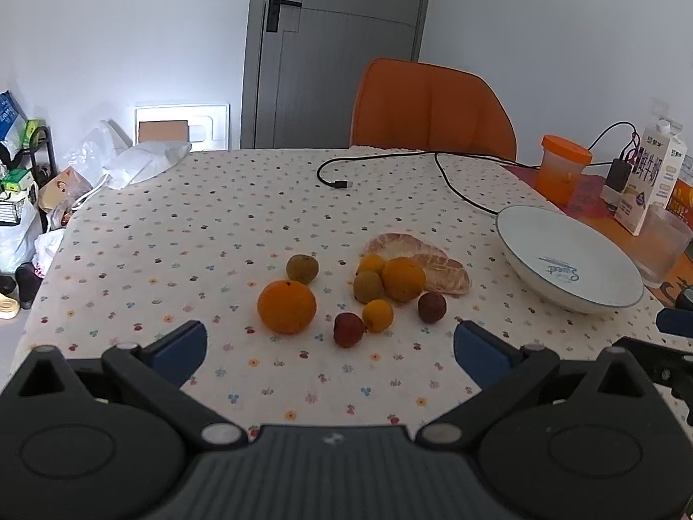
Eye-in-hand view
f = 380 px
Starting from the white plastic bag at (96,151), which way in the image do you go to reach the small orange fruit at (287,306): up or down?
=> Down
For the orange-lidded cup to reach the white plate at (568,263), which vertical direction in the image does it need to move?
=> Down
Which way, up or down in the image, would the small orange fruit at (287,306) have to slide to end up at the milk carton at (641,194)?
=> Up
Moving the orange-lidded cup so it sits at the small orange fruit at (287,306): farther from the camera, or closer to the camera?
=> Closer
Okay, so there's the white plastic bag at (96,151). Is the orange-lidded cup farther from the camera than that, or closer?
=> Closer
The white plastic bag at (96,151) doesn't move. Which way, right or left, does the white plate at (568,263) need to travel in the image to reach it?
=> Left
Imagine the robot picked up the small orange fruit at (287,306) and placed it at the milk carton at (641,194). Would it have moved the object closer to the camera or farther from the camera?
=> Farther
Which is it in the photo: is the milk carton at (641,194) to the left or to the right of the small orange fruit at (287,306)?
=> Right
